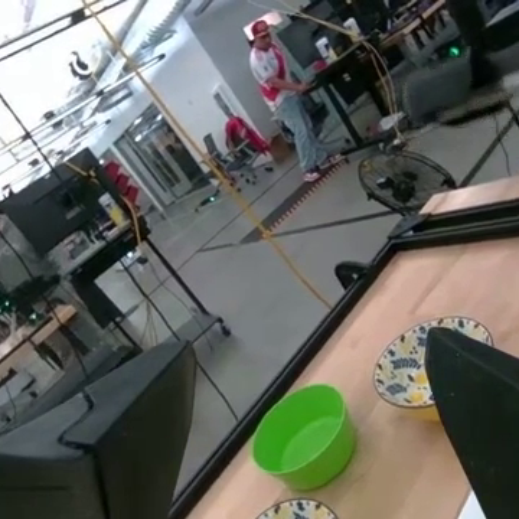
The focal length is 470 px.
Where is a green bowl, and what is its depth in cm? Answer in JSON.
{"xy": [306, 433], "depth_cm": 55.9}
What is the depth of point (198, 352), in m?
3.239
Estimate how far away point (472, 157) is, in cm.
324.9
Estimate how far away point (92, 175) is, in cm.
272.5
